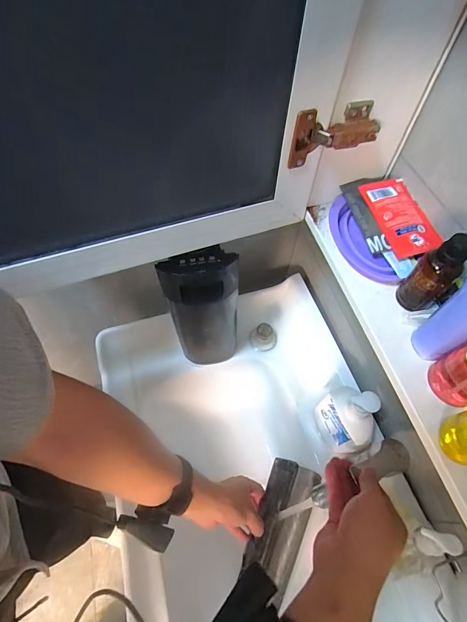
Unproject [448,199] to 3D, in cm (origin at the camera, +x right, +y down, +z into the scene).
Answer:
(23.5, -12.1, 36.7)

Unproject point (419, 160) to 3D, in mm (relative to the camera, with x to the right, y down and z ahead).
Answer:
(212, -172, 384)

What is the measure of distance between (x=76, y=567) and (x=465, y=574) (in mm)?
1204

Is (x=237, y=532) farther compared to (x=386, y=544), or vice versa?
(x=237, y=532)

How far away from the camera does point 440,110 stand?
34.5cm

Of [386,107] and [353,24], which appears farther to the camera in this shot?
[386,107]

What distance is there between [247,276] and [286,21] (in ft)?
1.93

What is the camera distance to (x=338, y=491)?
41.2 centimetres

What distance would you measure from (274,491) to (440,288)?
0.42 metres

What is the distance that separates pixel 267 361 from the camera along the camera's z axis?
0.72 meters

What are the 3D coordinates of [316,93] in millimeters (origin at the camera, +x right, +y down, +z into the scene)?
(74, -194, 300)

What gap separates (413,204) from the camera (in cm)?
39.5

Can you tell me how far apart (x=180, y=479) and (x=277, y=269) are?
544 millimetres

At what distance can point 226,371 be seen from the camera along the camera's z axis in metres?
0.71

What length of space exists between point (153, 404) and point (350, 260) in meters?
0.51

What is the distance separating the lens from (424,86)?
0.33 meters

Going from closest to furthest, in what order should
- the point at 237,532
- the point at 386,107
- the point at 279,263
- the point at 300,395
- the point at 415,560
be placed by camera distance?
the point at 386,107 → the point at 415,560 → the point at 237,532 → the point at 300,395 → the point at 279,263

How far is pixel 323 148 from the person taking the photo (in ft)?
1.17

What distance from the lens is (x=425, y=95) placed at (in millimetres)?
342

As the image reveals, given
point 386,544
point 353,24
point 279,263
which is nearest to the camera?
point 353,24

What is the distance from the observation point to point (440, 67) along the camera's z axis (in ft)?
1.05

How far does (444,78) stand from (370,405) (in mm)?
400

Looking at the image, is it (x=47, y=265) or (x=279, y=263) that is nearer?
(x=47, y=265)
